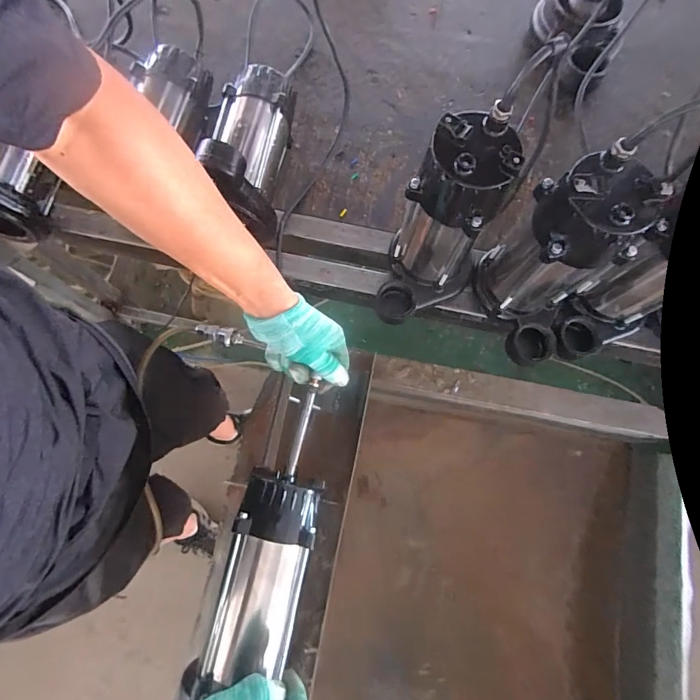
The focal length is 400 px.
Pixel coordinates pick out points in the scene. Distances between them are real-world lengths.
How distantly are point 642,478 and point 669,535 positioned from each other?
0.312 feet

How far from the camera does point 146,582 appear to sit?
110.9 centimetres

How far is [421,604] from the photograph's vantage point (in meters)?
0.650

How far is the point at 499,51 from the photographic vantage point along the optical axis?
2.115ft

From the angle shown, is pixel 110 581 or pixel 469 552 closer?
pixel 110 581

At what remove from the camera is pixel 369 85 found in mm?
668

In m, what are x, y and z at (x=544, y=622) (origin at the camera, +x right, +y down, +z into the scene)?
(0.289, 0.406, 0.591)

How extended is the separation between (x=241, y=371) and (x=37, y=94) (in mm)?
1096

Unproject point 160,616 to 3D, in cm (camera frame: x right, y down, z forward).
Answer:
(-54.4, 76.4, 113.8)

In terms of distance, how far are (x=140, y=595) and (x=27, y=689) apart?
39.9cm

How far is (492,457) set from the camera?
2.242 ft

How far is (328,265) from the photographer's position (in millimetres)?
579

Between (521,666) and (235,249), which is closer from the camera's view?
(235,249)

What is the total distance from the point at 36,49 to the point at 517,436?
2.354ft

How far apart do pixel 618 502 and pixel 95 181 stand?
77.3cm

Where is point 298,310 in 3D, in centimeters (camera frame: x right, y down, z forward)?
(-5.7, -4.3, 43.4)

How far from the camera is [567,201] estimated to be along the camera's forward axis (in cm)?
35.2

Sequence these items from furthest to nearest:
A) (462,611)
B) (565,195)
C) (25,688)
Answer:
(25,688) > (462,611) > (565,195)

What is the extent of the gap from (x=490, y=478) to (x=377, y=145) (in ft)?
1.916

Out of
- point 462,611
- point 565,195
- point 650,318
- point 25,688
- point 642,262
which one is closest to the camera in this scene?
point 565,195

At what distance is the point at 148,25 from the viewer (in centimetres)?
70.2

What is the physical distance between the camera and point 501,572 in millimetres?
638

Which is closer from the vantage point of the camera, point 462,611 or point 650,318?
point 650,318
